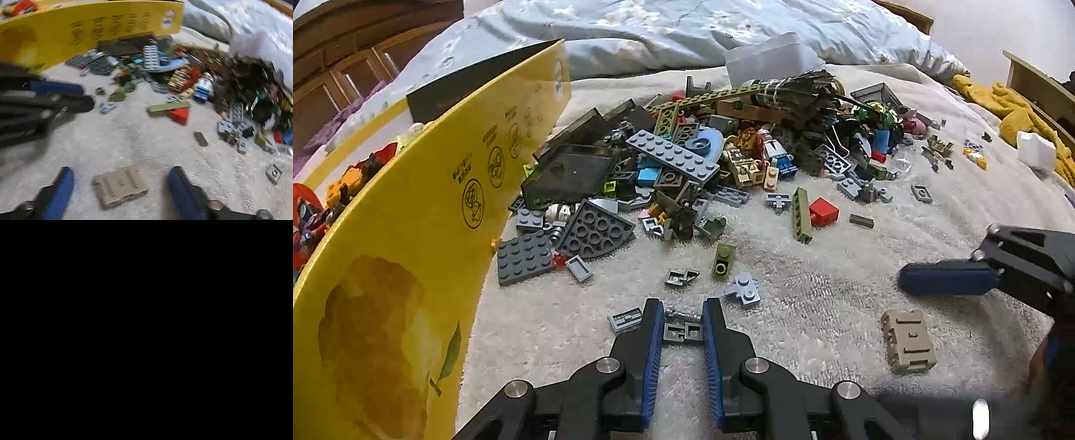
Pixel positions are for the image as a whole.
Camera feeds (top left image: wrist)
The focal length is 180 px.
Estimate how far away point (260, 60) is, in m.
0.152
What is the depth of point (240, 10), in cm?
42.9
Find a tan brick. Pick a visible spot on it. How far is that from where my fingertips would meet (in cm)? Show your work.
Where the fingertips would meet: pixel (122, 171), depth ≈ 12.9 cm
Tan brick: pixel (119, 187), depth ≈ 11.0 cm
Ahead = object depth - fingertip depth = 11.0 - 12.9 = -1.9 cm
Right of the fingertips ≈ -0.2 cm
Down from the fingertips ≈ 0.6 cm
Straight-line distance = sqrt(ahead^2 + right^2 + down^2) = sqrt((-1.9)^2 + (-0.2)^2 + 0.6^2) = 2.0 cm
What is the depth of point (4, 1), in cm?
67.7
